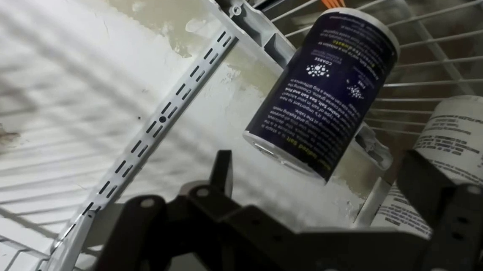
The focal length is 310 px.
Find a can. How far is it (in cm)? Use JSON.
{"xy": [304, 124], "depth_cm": 23.7}
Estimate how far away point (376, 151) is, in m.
0.502
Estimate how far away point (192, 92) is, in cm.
44.2
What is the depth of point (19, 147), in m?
0.369
